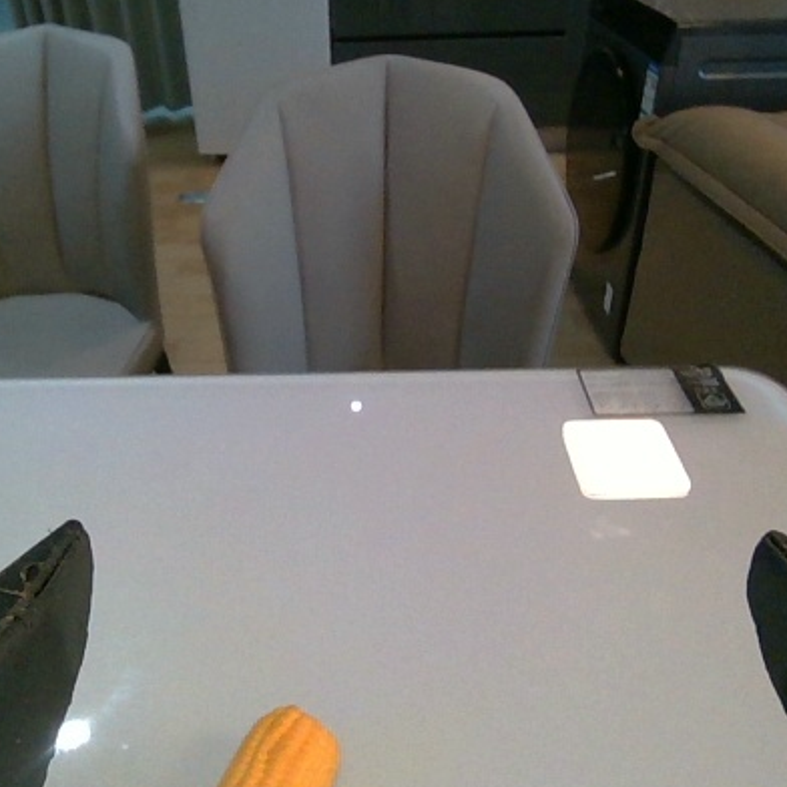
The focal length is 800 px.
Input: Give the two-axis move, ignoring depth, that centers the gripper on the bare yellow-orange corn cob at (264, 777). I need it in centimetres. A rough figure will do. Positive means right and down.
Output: [-5, 28]
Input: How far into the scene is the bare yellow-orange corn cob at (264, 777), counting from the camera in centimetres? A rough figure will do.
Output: 37
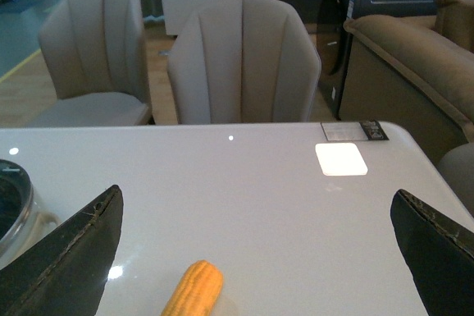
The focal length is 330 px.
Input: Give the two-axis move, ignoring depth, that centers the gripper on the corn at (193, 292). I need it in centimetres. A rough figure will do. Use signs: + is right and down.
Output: [-5, 28]
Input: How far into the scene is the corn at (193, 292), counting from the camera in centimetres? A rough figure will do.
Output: 37
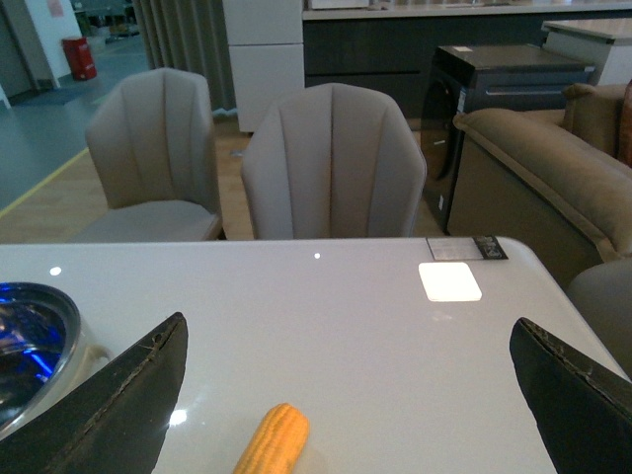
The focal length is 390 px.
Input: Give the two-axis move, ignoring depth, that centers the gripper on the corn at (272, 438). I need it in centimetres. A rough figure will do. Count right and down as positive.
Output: [-5, 28]
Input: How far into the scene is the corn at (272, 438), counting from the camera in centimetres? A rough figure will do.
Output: 37
